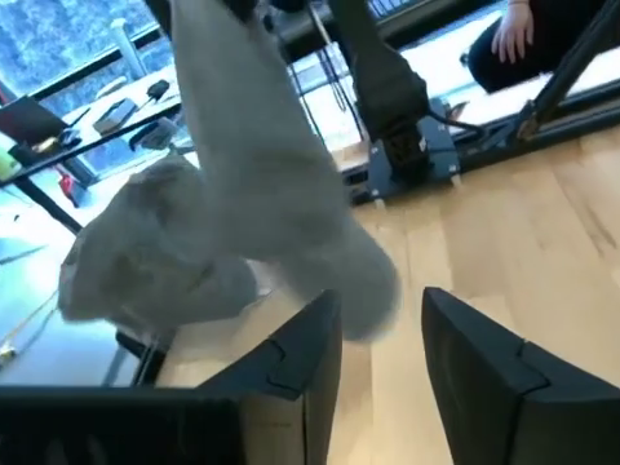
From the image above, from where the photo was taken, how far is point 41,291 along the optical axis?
291.3 centimetres

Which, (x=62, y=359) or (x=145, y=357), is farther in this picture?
(x=62, y=359)

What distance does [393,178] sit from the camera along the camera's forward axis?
566mm

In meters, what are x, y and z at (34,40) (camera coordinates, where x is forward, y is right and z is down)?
(3.243, -2.013, -1.408)

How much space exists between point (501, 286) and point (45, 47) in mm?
3847

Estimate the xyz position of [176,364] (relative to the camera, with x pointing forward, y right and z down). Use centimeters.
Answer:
(54.2, -16.8, 16.8)

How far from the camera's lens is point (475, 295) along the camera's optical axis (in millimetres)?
410

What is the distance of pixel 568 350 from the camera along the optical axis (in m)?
0.330

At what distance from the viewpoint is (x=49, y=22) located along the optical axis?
3.153m

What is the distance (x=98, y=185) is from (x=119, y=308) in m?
3.664

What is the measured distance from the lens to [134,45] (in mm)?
3065

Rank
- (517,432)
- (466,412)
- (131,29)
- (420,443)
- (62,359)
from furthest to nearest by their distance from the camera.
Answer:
(131,29)
(62,359)
(420,443)
(466,412)
(517,432)

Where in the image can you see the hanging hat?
[264,181]

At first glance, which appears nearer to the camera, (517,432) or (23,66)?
(517,432)

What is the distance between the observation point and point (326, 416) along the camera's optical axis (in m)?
0.078

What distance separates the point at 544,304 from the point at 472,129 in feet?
0.947

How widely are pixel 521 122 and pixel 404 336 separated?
304 mm

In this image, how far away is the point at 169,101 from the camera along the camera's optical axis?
175.0cm
